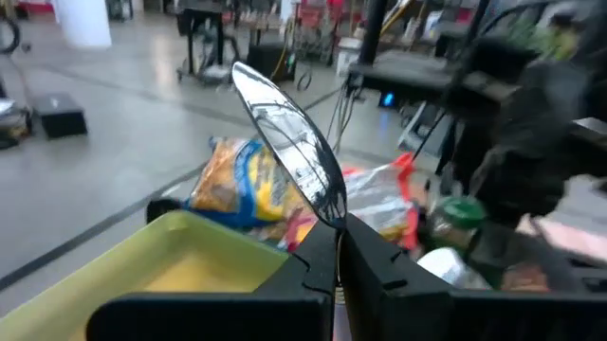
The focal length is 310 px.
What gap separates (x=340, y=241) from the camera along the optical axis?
0.088 meters

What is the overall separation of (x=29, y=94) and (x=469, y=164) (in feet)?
13.169

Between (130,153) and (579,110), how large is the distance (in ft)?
8.453

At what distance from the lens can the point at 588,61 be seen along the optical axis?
0.809 ft

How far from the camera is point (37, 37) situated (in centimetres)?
499.3

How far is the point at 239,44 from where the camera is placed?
15.398ft

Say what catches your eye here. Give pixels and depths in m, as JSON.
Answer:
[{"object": "silver packet", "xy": [381, 201], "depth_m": 0.339}]

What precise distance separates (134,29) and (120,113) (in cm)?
363.0

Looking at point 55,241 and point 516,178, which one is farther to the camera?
point 55,241

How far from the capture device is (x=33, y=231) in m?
1.523

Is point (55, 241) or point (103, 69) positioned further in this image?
point (103, 69)

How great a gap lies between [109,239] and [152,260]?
1473mm

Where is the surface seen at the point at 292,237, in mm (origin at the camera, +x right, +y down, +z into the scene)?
(-14, 65, 315)

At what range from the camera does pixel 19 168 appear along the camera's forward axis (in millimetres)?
1986

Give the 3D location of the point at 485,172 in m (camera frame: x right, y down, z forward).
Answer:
(0.222, -0.001, 0.379)

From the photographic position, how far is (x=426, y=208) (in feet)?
1.280

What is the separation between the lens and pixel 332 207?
93 millimetres

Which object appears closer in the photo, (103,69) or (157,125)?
(157,125)
